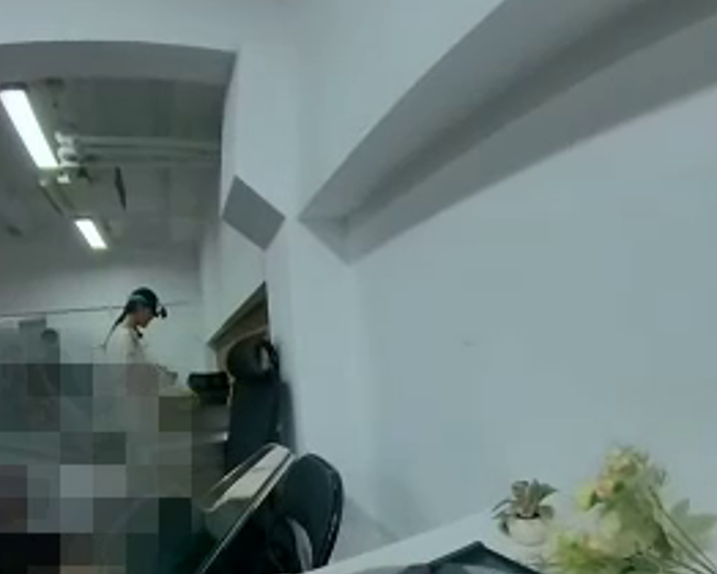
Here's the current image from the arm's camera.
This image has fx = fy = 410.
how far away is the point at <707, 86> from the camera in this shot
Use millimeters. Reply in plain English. The depth of the point at <707, 86> is 361 millimetres.
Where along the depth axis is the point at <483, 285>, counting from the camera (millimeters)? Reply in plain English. The point at <483, 285> lies at roughly 734 millimetres from the camera.
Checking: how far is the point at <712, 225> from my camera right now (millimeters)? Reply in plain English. The estimated depth of the point at <712, 225> from the camera is 360 millimetres.
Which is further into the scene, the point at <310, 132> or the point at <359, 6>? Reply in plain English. Between the point at <310, 132> and the point at <359, 6>, the object deeper in the scene is the point at <310, 132>.
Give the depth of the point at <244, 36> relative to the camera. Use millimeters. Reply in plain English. From the look of it, the point at <244, 36> is 1383 millimetres from the camera.
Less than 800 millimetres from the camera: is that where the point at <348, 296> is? No
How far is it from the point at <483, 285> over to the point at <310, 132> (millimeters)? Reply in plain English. Going straight from the point at <483, 285> to the point at <310, 132> covers 709 millimetres.
